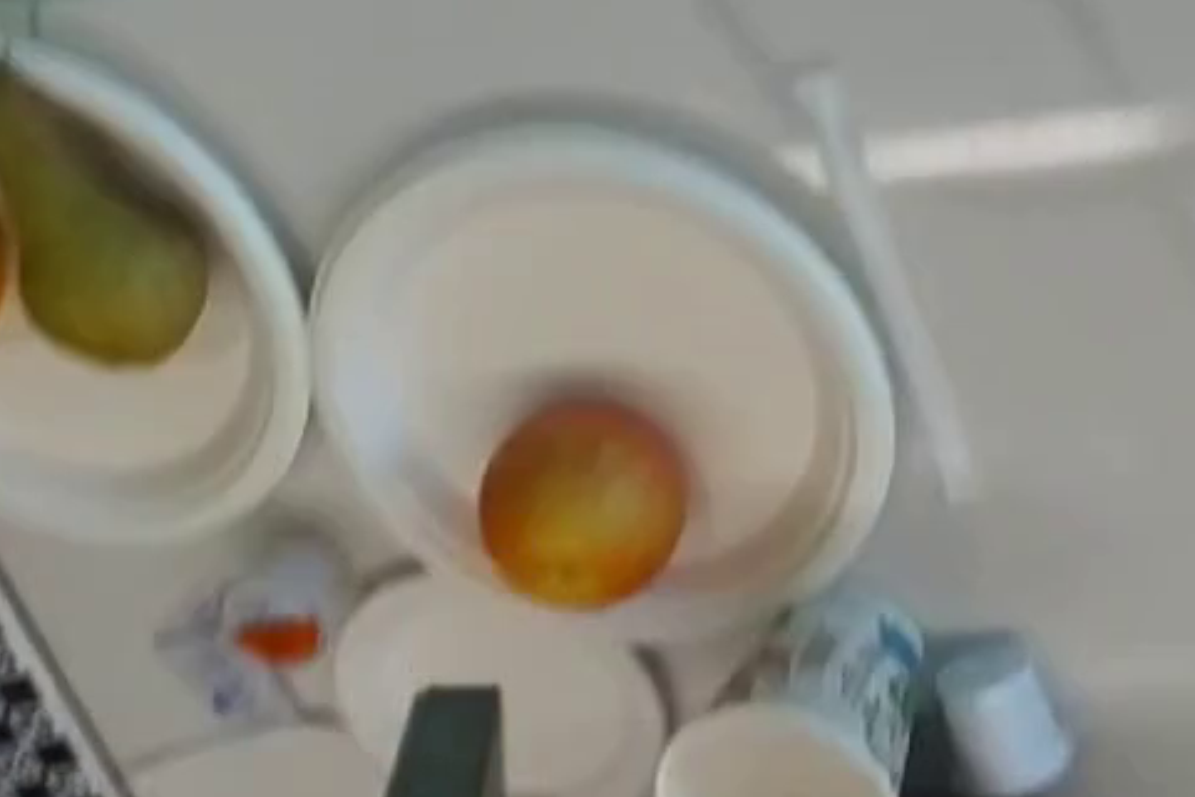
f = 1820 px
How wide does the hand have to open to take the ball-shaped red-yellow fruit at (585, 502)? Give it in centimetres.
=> 8.2 cm.
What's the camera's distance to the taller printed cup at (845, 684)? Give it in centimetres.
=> 65.0 cm.
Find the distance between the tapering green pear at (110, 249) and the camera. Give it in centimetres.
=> 67.8 cm.
